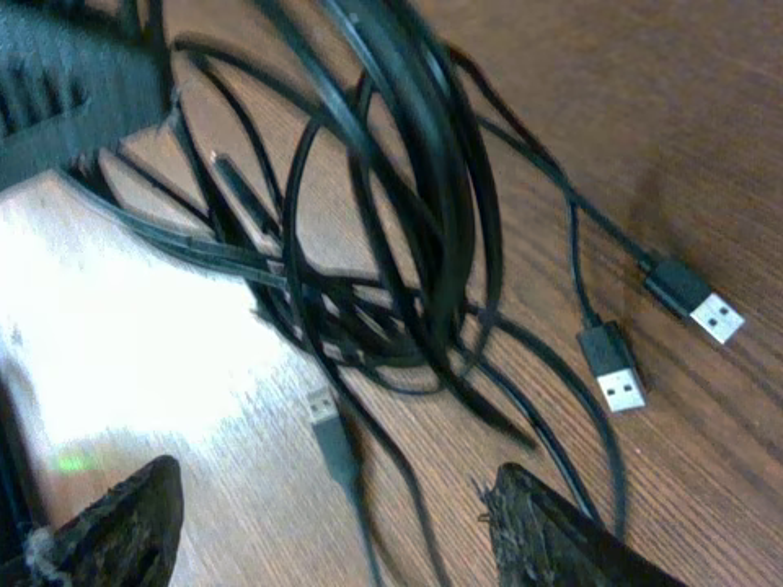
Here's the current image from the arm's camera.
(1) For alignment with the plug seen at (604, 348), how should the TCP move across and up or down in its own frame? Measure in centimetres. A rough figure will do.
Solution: 9 to the right; 2 down
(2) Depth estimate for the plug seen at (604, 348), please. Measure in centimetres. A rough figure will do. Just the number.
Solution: 18
